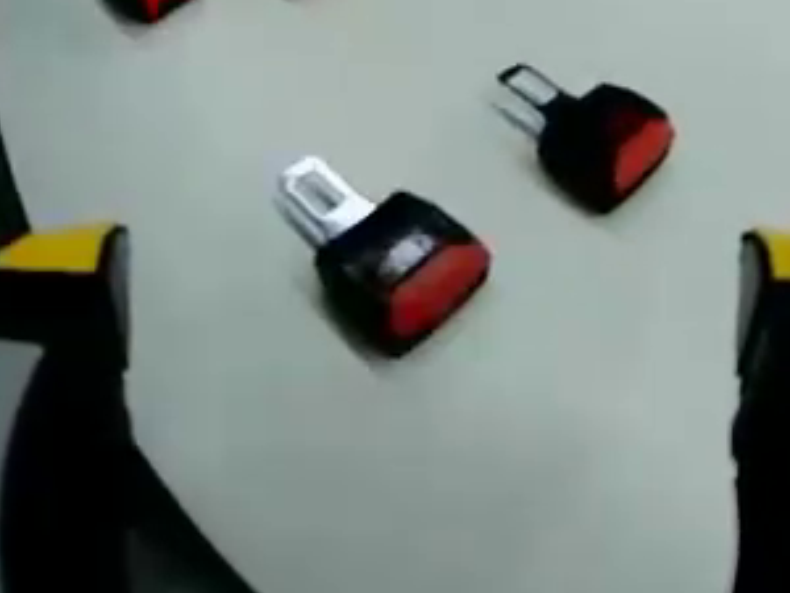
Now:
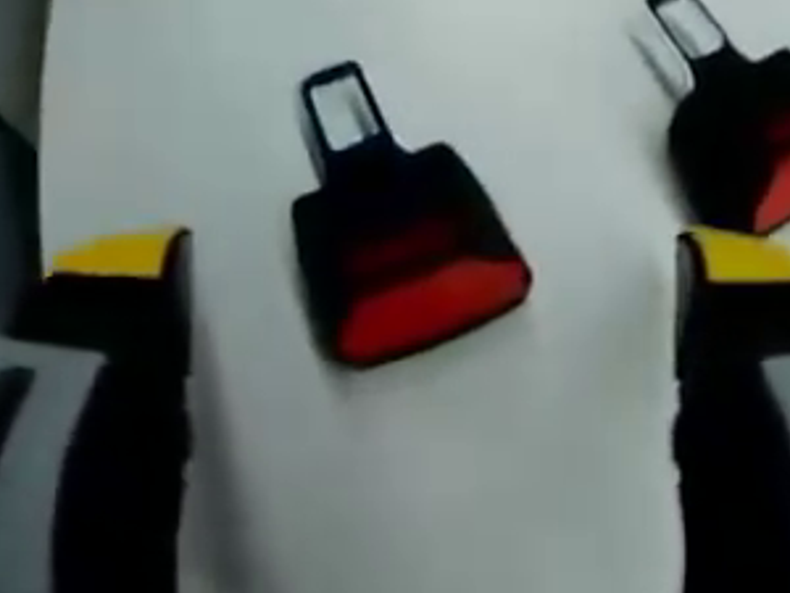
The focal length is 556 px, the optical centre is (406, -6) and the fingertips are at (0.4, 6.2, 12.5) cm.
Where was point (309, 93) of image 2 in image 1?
[284, 186]
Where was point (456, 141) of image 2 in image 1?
[407, 188]
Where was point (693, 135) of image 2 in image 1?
[554, 149]
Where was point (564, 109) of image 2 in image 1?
[461, 158]
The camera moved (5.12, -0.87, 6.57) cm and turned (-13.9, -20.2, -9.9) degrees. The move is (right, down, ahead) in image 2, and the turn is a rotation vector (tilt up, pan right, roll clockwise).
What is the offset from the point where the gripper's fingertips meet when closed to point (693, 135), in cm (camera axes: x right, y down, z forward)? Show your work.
Match in image 1: (554, 149)
Lens distortion: significant, but it mostly cancels in the depth
Without the rotation = (554, 149) rotated by (13.9, 20.2, 9.9) degrees = (760, 67)
Disparity in y = 67 - 135 = -68 px
Pixels from centre = 67 - (-6) = 73 px
Depth = (focal length * move down - pixels from centre * move ahead) / disparity = (556 * (-0.87) - 73 * 6.57) / (-68) = (-483.72 - 479.61) / (-68) = -963.33 / (-68) = 14.2 cm
Right of the camera: about 8.3 cm
Down from the camera: about 4.1 cm
Offset = (right, down, depth) - fingertips = (8.3, 4.1, 14.2) - (0.4, 6.2, 12.5) = (7.9, -2.1, 1.7) cm
Between the fingers? no
